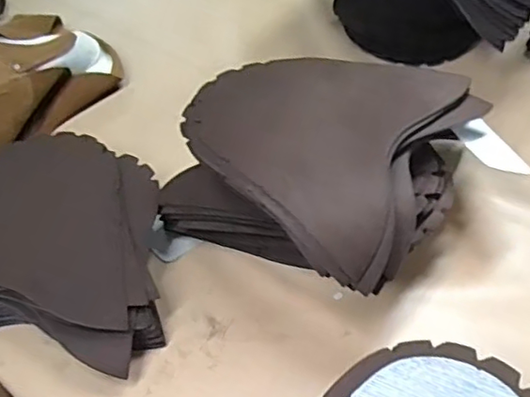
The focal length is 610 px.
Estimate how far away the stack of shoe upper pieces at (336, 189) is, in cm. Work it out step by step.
Endpoints: (220, 74), (425, 236)
Actual size: about 25.1 cm
Size in the image = sqrt((425 - 220)^2 + (236 - 74)^2) = 261 px
Depth = focal length * actual size / size in the image = 610 * 25.1 / 261 = 58.7 cm
